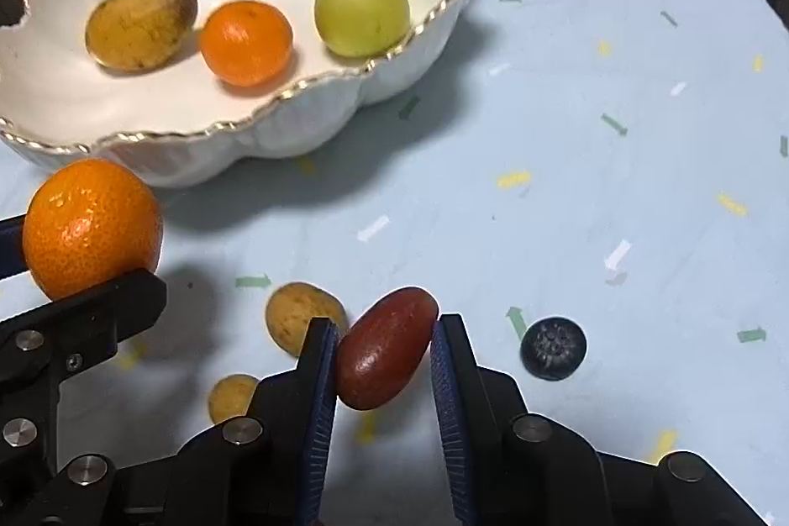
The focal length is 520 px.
1. Camera distance of the green round fruit at pixel (359, 2)?
233 millimetres
2. Check whether the width of the dark red oval fruit at pixel (382, 350) is under 30 millimetres.
Yes
3. Can you tell me which is farther away, the light blue cloth or the small orange mandarin at pixel (92, 221)?
The light blue cloth
4. Let me know the length of the dark red oval fruit at pixel (382, 350).
32 millimetres
